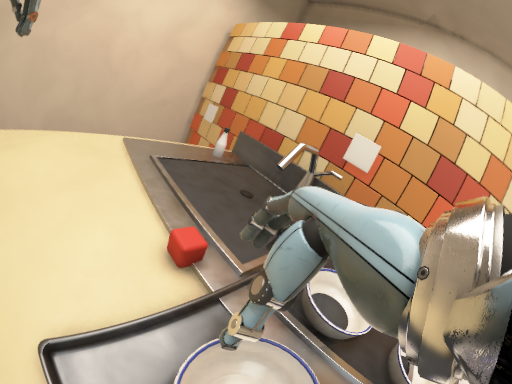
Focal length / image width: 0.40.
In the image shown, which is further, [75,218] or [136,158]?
[136,158]

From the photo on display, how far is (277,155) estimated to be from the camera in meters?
0.85

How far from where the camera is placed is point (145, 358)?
143mm

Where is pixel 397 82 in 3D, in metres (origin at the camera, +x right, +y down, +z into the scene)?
(0.563, -0.435, 0.587)

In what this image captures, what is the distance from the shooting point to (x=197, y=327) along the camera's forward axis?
21.1cm

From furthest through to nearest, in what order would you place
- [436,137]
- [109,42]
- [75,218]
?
[109,42] → [436,137] → [75,218]

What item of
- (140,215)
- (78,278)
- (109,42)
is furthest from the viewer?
(109,42)

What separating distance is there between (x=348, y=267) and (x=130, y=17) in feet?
4.86

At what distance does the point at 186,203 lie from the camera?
0.42 metres

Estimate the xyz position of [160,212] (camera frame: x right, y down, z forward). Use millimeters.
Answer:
(-190, 41, 373)

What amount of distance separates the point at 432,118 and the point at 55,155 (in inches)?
47.54

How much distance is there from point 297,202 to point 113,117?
1.43 meters

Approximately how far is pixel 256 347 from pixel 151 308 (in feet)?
0.46

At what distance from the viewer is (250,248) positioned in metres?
0.39

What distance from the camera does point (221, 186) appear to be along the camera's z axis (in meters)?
0.59

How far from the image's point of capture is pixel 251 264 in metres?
0.34

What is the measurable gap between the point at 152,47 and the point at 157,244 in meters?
1.30

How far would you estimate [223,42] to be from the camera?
4.089 ft

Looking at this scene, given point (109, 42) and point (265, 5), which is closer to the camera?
point (109, 42)

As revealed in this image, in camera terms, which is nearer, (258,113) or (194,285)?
(194,285)

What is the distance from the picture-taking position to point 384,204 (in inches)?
26.08

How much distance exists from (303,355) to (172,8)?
1.66 meters

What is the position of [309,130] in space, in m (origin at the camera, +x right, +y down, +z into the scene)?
(0.239, -0.275, 0.859)
